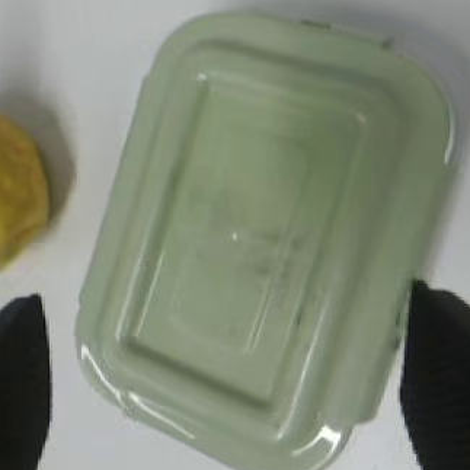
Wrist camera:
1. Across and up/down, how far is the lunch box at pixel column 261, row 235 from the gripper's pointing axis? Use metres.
right by 0.012 metres, down by 0.028 metres
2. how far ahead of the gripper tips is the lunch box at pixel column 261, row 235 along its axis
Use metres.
~0.092 metres
